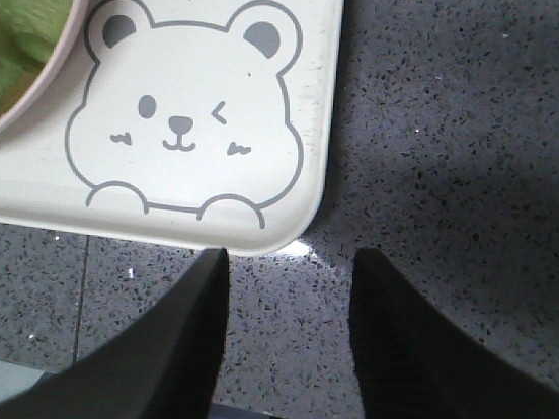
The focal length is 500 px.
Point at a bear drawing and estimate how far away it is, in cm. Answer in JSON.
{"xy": [181, 120], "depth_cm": 22.7}
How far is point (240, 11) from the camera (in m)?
0.221
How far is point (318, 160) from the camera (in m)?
0.211
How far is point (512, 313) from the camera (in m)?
0.194
